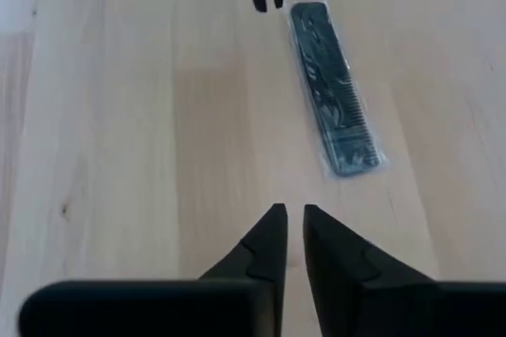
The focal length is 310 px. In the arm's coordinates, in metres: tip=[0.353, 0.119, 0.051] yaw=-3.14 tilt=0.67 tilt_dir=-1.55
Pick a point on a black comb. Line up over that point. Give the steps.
Black comb: at (334, 88)
Going straight down, the gripper lands at: (289, 234)
Offset right in the image ≈ 0.030 m
Offset up in the image ≈ 0.093 m
Image right, in the arm's axes = (cos(yaw), sin(yaw)) = (cos(-3.14), sin(-3.14)) = (-1.000, -0.002)
Image up, in the arm's axes = (-sin(yaw), cos(yaw)) = (0.002, -1.000)
Move = offset right × image right + offset up × image up = 0.030 × (-1.000, -0.002) + 0.093 × (0.002, -1.000) = (-0.030, -0.093) m
Goal = tip + move = (0.353, 0.119) + (-0.030, -0.093) = (0.323, 0.026) m
Distance to move = √((-0.030)² + (-0.093)²) = 0.098 m
Lined up before the move (within 0.02 m)? 0.098 ≥ 0.02, so no
